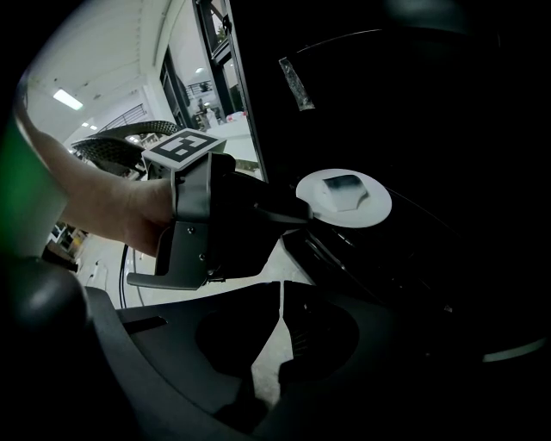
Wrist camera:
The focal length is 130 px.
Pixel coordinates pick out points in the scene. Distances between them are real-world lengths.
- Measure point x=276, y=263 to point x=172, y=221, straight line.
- 35.8 centimetres.
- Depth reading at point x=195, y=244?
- 9.9 centimetres.
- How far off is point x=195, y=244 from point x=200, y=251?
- 0.7 centimetres.
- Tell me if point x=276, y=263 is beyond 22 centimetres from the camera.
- Yes.
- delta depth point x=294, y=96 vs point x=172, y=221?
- 3.7 centimetres.
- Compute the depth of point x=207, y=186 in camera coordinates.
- 9.8 centimetres.
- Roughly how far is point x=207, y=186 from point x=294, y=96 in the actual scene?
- 16.2 centimetres.
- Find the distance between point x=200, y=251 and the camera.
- 9.9 centimetres.
